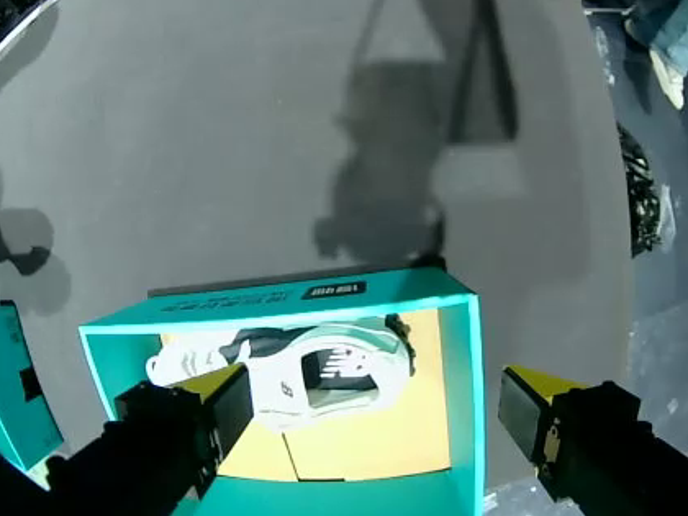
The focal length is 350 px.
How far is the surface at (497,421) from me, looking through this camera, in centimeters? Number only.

38.6

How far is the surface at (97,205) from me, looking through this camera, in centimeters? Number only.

40.2

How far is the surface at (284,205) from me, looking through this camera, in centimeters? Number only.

38.0

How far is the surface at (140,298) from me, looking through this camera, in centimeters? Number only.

41.0

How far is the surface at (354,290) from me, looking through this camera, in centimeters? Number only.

30.3

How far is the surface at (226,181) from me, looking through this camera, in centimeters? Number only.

38.2

